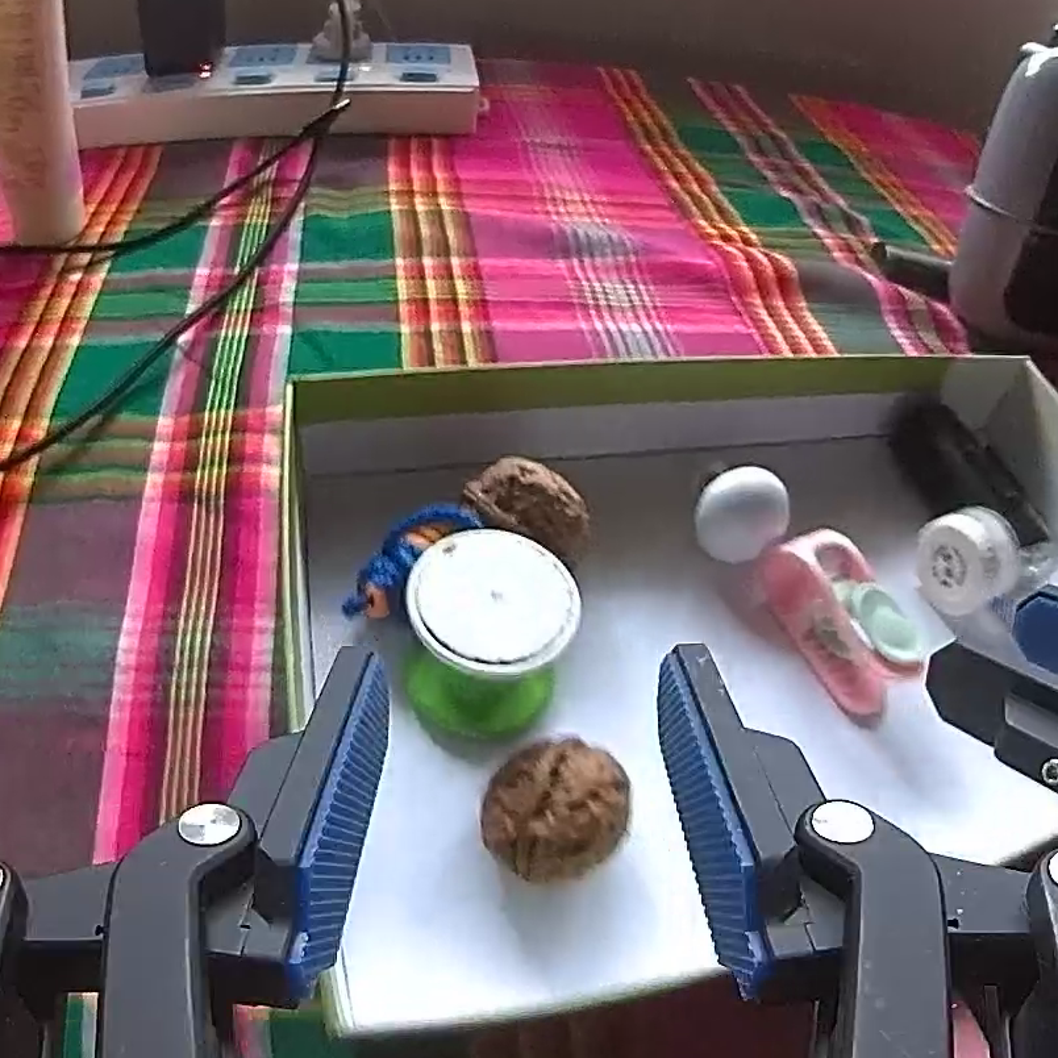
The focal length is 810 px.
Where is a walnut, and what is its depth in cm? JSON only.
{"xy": [555, 806], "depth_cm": 13.8}
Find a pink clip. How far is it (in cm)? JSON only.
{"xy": [832, 628], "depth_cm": 18.6}
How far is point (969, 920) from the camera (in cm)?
6.2
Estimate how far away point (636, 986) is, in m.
0.13
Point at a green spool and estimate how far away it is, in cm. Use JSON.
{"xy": [490, 628], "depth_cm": 15.3}
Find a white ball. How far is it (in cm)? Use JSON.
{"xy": [742, 513], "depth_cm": 19.8}
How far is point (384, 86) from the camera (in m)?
0.36
